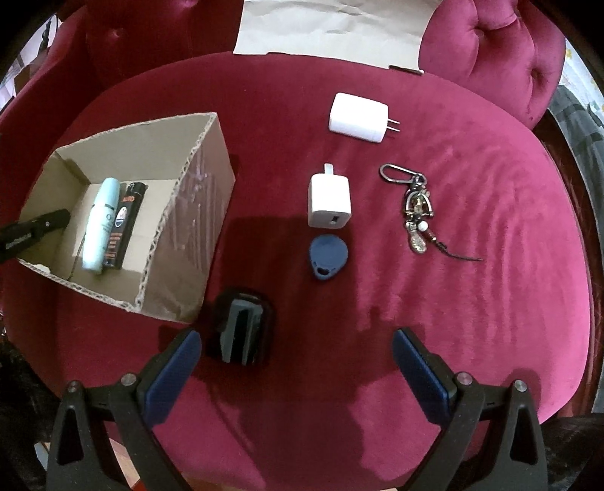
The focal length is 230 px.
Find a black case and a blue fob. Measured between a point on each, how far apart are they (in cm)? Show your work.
Black case: pixel (242, 329), depth ≈ 11.7 cm
Blue fob: pixel (327, 254), depth ≈ 15.7 cm
Difference in the image plane ≈ 6.4 cm
Depth difference = 15.7 - 11.7 = 4.0 cm
Straight-line distance = √(difference in the image plane² + depth difference²) = √(6.4² + 4.0²) = 7.5 cm
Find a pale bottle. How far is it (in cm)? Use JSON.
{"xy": [100, 226], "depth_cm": 13.7}
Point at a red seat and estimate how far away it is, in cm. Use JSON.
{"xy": [415, 321], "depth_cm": 14.8}
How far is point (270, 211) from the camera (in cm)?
16.9
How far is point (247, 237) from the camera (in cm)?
16.3
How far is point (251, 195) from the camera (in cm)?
17.3
